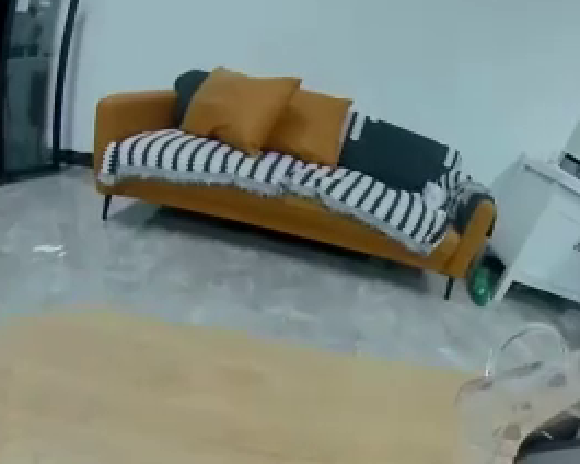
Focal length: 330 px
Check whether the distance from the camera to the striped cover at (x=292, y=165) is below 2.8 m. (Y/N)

Y

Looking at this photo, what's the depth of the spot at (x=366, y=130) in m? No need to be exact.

1.7 m

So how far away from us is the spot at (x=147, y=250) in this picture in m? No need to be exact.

1.4 m

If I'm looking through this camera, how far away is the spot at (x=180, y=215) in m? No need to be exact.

1.7 m

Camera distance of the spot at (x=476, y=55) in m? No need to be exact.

1.5 m

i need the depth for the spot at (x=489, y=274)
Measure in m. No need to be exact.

1.6 m

